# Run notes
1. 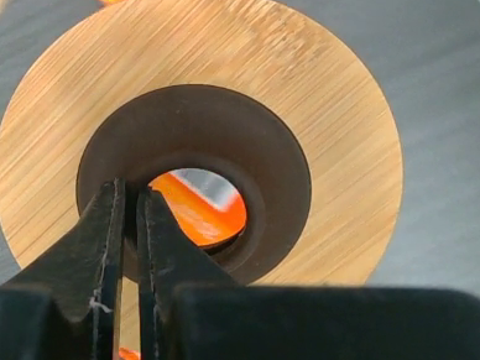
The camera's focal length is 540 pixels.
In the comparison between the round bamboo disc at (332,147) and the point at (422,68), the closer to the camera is the round bamboo disc at (332,147).
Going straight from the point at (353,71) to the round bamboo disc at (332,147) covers two centimetres.
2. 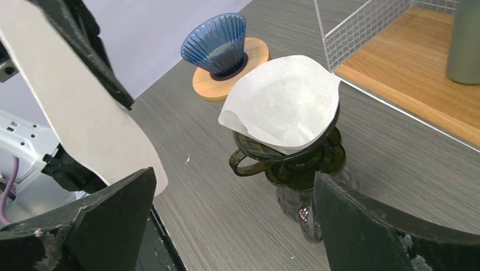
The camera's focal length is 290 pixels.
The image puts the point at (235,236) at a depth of forty-one centimetres.
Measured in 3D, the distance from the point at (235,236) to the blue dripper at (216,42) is twenty-eight centimetres.
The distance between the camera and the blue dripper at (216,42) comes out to forty centimetres.
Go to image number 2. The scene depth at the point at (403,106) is forty-one centimetres.
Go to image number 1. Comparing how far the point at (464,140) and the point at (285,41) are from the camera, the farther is the point at (464,140).
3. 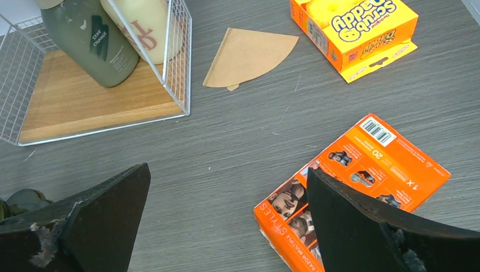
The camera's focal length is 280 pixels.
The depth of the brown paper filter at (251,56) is forty-three centimetres.
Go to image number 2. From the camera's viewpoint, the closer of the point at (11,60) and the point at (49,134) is the point at (11,60).
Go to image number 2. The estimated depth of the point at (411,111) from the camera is forty centimetres.
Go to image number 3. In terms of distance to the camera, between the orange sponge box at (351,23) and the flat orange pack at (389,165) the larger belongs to the orange sponge box.
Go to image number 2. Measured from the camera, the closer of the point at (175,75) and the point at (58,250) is the point at (58,250).
